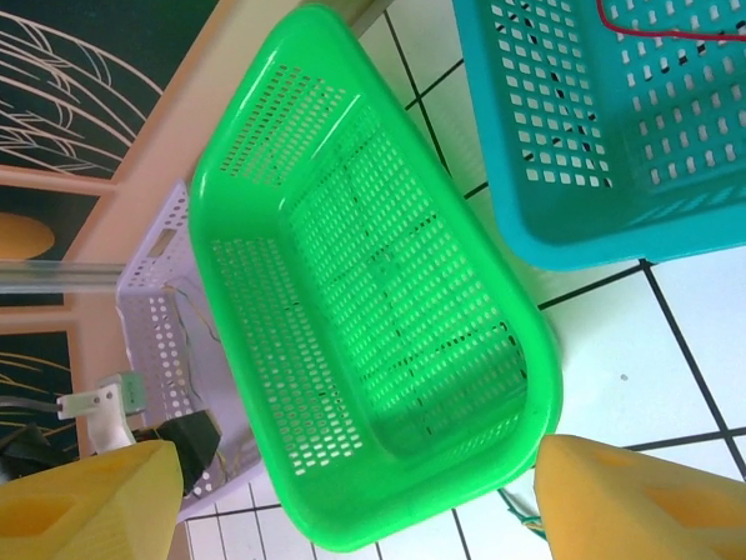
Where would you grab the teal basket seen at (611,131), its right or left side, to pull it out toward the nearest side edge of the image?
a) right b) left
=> a
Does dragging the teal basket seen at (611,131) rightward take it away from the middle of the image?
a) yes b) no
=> a
